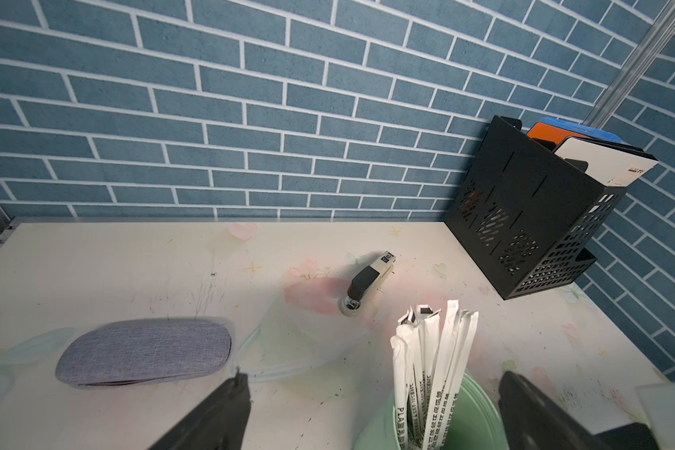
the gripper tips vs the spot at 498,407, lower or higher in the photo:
higher
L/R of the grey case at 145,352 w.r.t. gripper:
left
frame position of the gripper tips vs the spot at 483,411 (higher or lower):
higher
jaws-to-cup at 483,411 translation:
97 millimetres to the right / 151 millimetres down / 78 millimetres forward
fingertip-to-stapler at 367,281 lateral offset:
9 millimetres to the left
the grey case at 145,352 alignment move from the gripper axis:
263 millimetres to the left / 170 millimetres down
